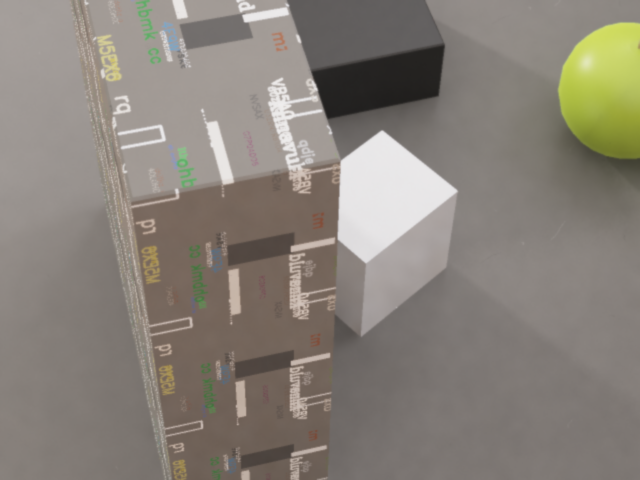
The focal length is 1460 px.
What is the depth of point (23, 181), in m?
0.74
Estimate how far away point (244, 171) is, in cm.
38.9
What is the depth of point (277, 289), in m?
0.43
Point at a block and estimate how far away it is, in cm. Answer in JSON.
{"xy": [388, 231], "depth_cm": 64.8}
